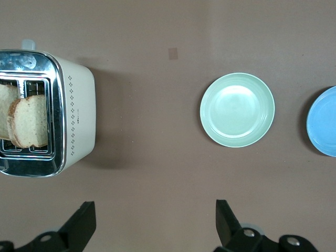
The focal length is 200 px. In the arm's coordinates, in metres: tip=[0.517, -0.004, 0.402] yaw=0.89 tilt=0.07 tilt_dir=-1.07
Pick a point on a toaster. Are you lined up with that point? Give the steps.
Toaster: pixel (73, 123)
Going straight down, the gripper lands at: (170, 127)
Gap right in the picture: about -0.198 m
Gap up in the picture: about 0.035 m
Picture right, in the arm's axes = (cos(yaw), sin(yaw)) = (cos(0.89), sin(0.89)) = (0.629, 0.777)
Picture up, in the arm's axes = (-sin(yaw), cos(yaw)) = (-0.777, 0.629)
Move = gap right * picture right + gap up * picture up = -0.198 * (0.629, 0.777) + 0.035 * (-0.777, 0.629) = (-0.152, -0.132) m
Goal = tip + move = (0.517, -0.004) + (-0.152, -0.132) = (0.365, -0.136) m
Distance to move = sqrt((-0.152)^2 + (-0.132)^2) = 0.201 m
Lined up (within 0.02 m)? 0.201 >= 0.02, so no
